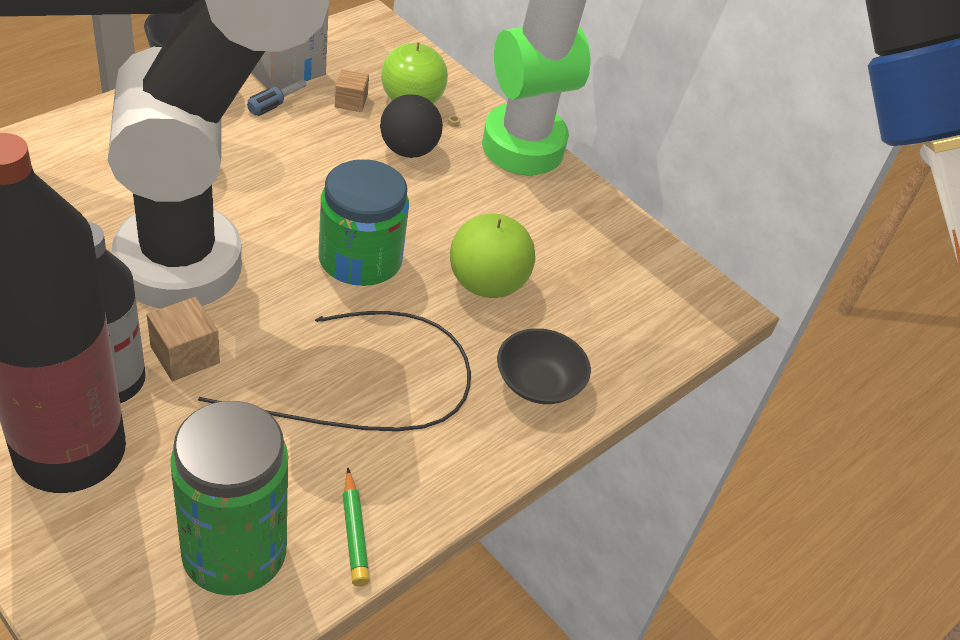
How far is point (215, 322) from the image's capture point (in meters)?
1.019

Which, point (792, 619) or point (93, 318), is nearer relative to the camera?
point (93, 318)

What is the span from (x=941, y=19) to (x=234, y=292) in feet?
2.151

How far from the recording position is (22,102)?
2.543m

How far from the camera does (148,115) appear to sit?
871 mm

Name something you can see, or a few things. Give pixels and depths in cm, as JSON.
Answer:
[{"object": "marker", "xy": [355, 533], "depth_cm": 87.6}, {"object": "ball", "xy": [411, 126], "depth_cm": 116.2}]

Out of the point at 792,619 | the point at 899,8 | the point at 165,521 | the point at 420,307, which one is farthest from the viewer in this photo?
the point at 792,619

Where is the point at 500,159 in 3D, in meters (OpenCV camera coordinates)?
(0.022, -0.173, 1.208)

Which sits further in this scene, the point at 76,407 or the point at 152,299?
the point at 152,299

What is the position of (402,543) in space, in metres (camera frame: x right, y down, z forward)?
(-0.062, 0.178, 0.891)

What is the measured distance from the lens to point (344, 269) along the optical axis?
1.053 meters

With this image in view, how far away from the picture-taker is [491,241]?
1.034 m

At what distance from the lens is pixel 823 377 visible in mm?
2308

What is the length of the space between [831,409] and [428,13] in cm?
127.6

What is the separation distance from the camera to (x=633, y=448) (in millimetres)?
1473

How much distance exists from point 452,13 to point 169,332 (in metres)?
0.618

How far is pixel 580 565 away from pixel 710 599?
33.8 centimetres

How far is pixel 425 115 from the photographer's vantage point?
1167mm
